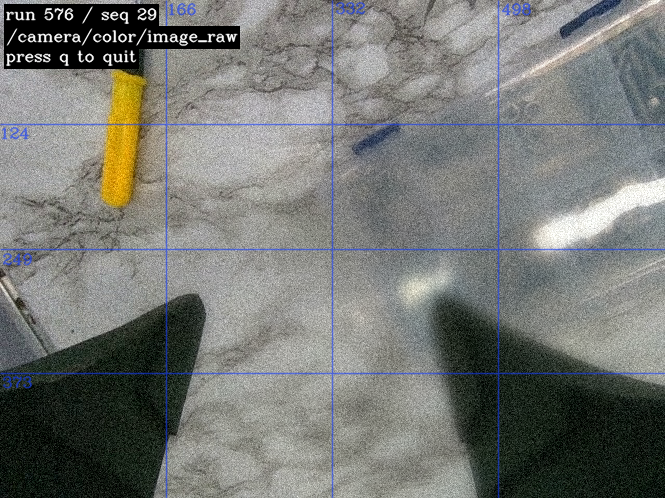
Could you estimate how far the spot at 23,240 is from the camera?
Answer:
About 11.2 inches.
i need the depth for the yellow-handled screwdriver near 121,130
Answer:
Depth: 9.5 inches.
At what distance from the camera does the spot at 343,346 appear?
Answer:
I'd estimate 11.1 inches.
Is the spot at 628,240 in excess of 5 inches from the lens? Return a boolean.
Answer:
True
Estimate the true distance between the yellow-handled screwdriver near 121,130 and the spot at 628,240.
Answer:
Just about 12.3 inches.
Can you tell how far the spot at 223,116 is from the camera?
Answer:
Around 9.9 inches.
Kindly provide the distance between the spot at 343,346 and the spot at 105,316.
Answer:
6.9 inches
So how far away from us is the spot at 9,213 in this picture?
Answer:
The spot at 9,213 sits about 11.1 inches away.
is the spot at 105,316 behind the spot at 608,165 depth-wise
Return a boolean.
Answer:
True
